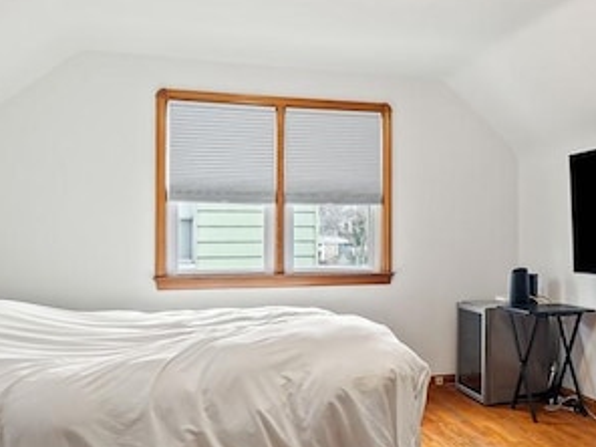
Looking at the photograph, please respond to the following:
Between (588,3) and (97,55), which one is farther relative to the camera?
(97,55)

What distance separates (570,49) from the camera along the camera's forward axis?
11.4 feet

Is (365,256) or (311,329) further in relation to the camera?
(365,256)

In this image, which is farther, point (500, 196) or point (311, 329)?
point (500, 196)

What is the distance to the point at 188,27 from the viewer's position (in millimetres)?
3851

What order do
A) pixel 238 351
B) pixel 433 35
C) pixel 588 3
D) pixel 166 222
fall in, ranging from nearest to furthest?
pixel 238 351
pixel 588 3
pixel 433 35
pixel 166 222

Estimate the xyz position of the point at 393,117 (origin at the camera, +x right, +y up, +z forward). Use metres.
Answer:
(0.75, 0.81, 4.79)

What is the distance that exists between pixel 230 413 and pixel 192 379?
7.6 inches

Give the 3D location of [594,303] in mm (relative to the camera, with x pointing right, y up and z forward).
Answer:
(2050, -547, 4091)

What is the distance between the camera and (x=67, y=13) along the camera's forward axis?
3.63m

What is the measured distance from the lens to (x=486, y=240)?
4.89 metres

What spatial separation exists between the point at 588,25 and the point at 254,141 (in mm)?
2365

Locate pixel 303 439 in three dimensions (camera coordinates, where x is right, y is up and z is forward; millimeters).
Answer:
(31, -854, 2466)

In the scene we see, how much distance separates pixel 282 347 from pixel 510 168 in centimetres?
314

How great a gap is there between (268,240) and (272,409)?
230 cm

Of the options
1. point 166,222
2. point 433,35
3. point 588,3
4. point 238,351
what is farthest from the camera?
point 166,222

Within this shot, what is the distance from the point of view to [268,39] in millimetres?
3997

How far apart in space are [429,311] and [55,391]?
10.2 ft

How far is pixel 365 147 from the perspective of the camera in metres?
4.80

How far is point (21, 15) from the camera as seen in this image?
333cm

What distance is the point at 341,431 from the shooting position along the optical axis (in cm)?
250

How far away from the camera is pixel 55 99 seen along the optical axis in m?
4.37

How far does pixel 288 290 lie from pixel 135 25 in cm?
201
